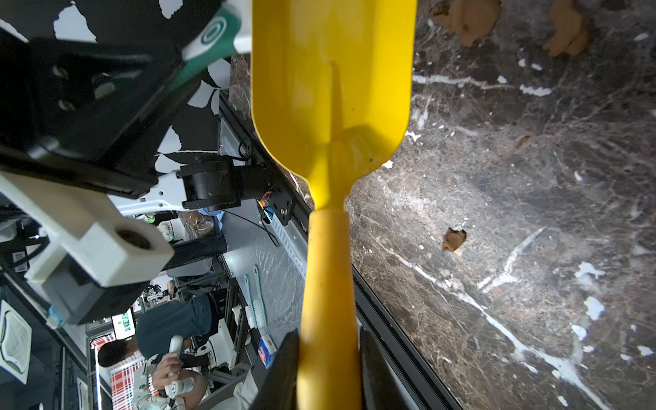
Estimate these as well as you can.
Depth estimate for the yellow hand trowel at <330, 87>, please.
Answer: Around 106 mm.
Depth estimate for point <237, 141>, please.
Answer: Around 568 mm.
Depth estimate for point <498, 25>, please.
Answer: Around 169 mm.
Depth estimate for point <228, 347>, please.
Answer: Around 871 mm.
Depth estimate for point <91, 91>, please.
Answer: Around 137 mm.
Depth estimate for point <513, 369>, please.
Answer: Around 194 mm.
